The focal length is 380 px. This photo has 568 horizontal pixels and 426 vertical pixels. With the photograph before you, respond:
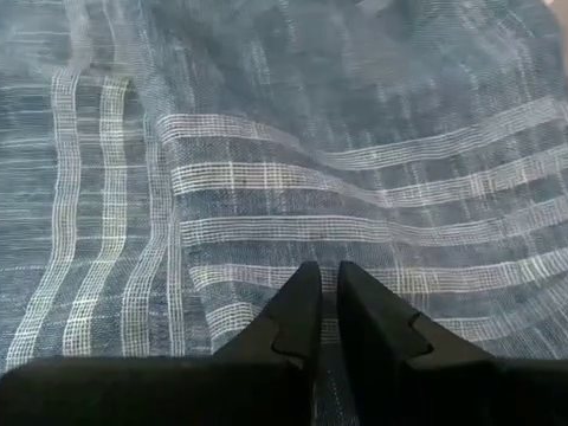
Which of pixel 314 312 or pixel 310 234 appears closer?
pixel 314 312

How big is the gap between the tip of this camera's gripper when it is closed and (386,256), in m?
0.023

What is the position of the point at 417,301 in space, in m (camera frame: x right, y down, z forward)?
(0.040, 0.027, 0.115)

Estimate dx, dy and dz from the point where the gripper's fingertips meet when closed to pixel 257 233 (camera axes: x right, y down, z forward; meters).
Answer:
(-0.020, -0.013, 0.006)

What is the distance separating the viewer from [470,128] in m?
0.149

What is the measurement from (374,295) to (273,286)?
34 millimetres

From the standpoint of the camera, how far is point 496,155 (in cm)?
14.5

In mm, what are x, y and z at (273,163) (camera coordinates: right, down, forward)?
(-3, -16, 124)

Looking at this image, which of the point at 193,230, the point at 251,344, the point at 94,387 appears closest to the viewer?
the point at 94,387

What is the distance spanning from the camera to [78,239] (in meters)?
0.128

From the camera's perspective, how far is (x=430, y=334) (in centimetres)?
6.6

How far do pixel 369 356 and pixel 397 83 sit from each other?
0.117 metres

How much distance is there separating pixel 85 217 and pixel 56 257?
16 millimetres

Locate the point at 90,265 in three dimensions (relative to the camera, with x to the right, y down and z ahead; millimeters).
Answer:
(-62, 17, 124)

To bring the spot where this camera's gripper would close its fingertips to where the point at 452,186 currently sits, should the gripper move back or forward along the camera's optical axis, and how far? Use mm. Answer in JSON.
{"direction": "forward", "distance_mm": 34}

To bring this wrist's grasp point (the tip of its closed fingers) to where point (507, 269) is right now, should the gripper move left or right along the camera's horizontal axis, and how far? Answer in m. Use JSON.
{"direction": "right", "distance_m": 0.065}

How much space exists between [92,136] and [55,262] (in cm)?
4.7

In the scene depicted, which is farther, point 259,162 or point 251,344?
point 259,162

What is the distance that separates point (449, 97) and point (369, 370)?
11.8cm

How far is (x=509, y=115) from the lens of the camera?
0.147 meters

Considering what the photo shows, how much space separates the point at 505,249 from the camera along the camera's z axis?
133mm

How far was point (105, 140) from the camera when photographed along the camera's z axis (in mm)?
141

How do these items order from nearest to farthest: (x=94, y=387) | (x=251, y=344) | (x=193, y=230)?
1. (x=94, y=387)
2. (x=251, y=344)
3. (x=193, y=230)

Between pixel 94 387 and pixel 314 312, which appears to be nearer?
pixel 94 387

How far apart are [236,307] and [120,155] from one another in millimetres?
74

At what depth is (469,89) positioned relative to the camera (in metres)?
0.151

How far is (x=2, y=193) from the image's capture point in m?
0.129
